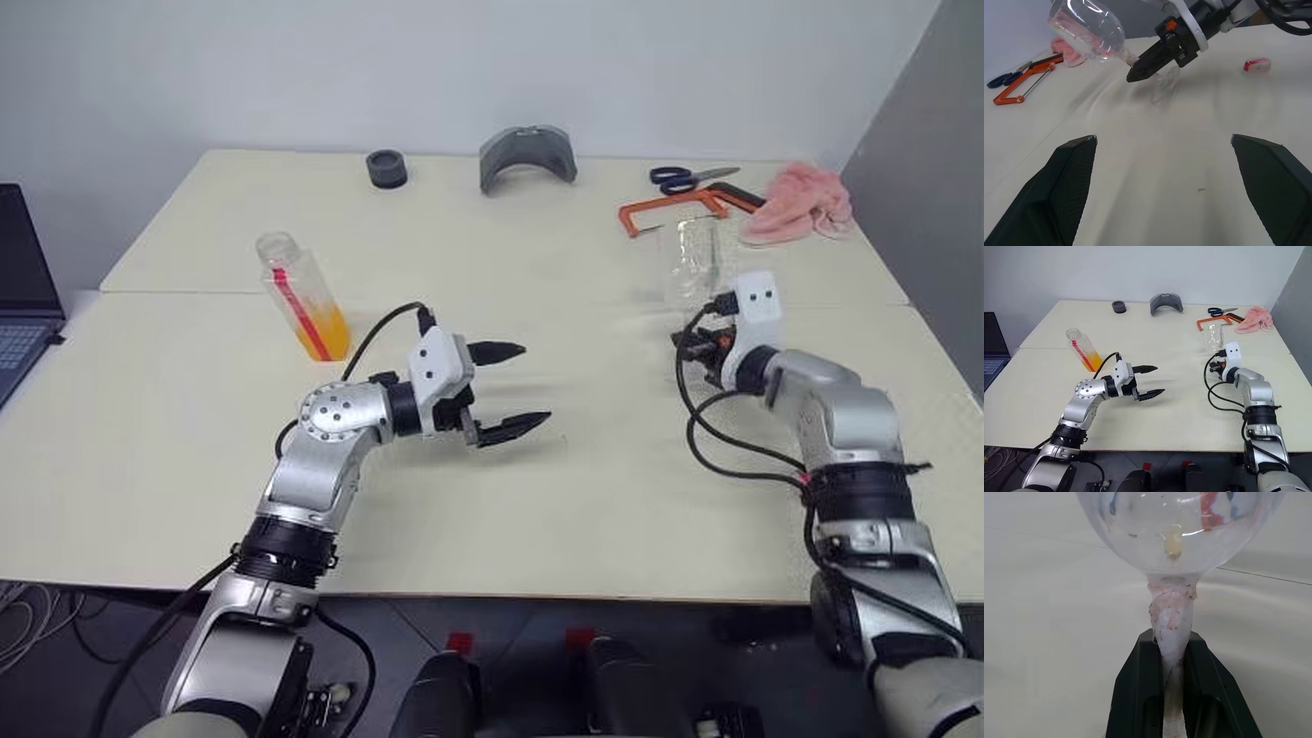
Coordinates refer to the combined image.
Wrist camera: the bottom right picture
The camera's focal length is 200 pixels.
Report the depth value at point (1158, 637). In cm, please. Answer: about 7.0 centimeters
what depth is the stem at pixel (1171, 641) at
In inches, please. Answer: about 2.7 inches
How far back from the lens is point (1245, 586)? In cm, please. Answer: about 17.4 centimeters
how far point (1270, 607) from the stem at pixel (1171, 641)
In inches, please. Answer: about 5.2 inches
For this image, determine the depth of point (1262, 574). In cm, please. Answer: about 17.9 centimeters
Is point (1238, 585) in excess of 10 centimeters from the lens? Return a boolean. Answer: true
